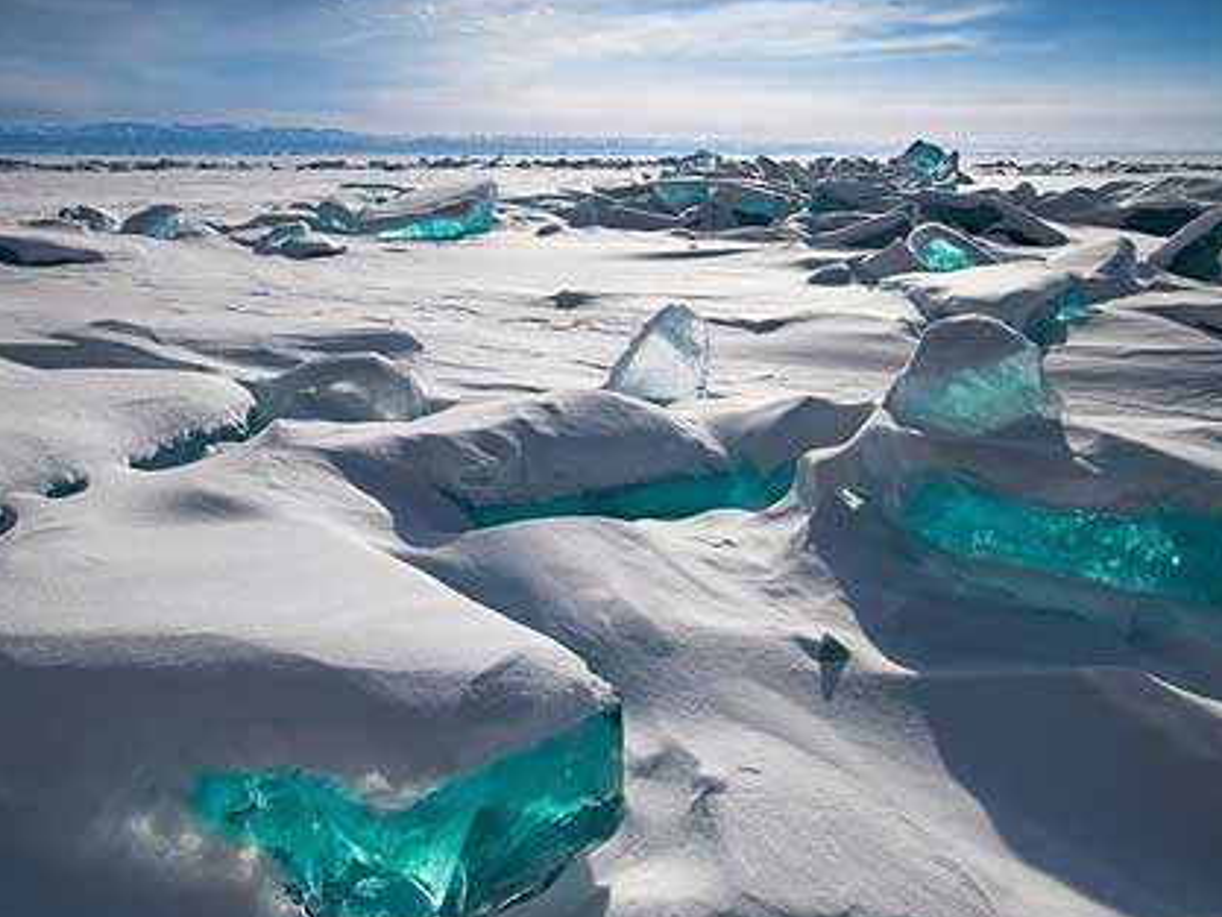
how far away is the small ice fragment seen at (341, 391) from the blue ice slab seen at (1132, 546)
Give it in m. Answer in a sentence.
The blue ice slab seen at (1132, 546) and the small ice fragment seen at (341, 391) sit about 1.94 m from each other.
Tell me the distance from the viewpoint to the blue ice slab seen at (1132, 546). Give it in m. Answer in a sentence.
From the viewpoint of this photo, the blue ice slab seen at (1132, 546) is 2.27 m away.
